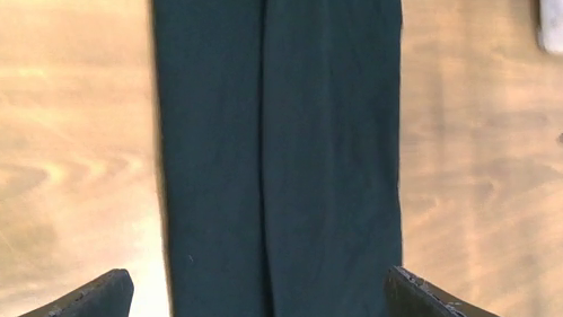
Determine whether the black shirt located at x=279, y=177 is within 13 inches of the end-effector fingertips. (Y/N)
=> Y.
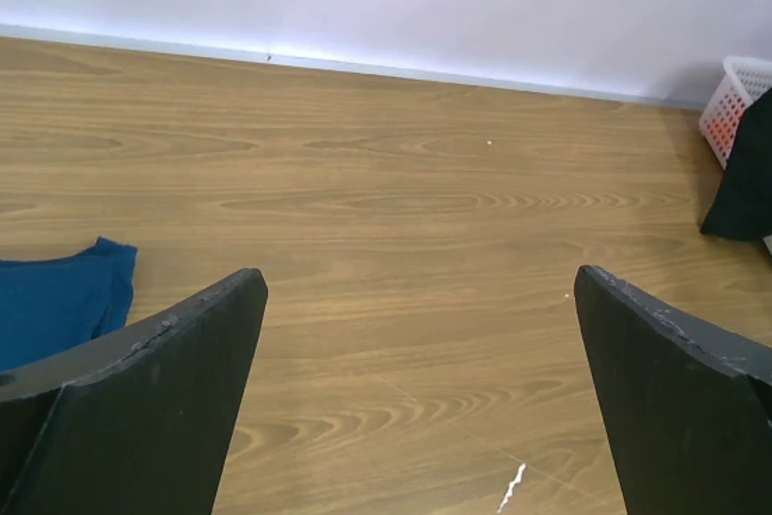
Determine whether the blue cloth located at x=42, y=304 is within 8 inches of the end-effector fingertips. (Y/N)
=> N.
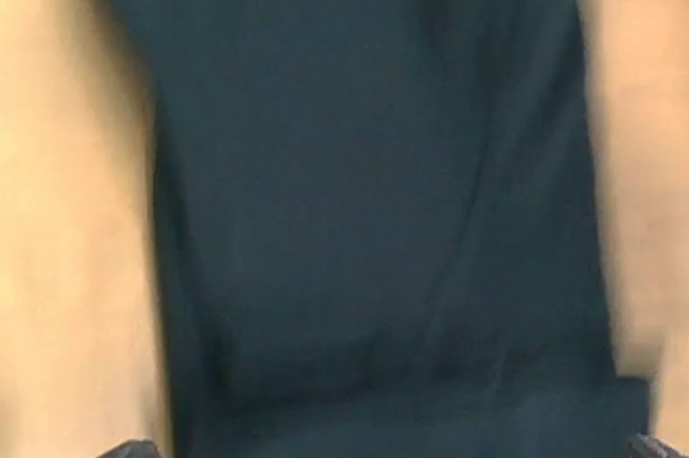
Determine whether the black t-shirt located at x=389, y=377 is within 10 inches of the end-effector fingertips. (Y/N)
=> Y.
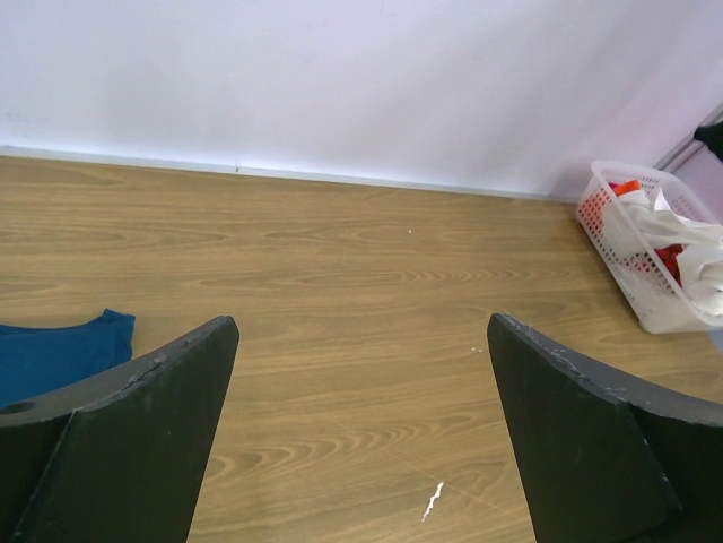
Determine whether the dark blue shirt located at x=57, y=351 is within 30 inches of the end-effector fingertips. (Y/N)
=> Y.
